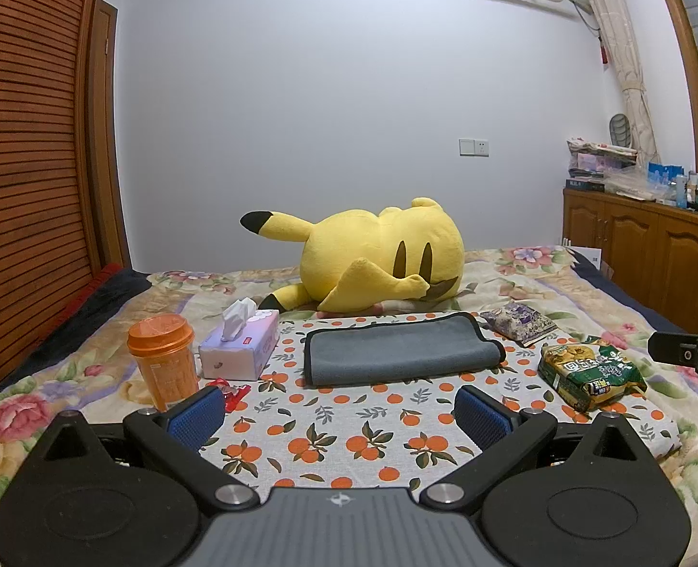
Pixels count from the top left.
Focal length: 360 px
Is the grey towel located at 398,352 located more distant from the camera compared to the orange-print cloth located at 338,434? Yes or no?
yes
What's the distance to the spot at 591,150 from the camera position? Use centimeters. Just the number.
154.1
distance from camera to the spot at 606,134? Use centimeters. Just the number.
171.8
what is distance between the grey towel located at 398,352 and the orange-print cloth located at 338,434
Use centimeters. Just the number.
20.0
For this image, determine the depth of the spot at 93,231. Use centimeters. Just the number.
82.8
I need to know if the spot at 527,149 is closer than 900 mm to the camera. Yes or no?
no
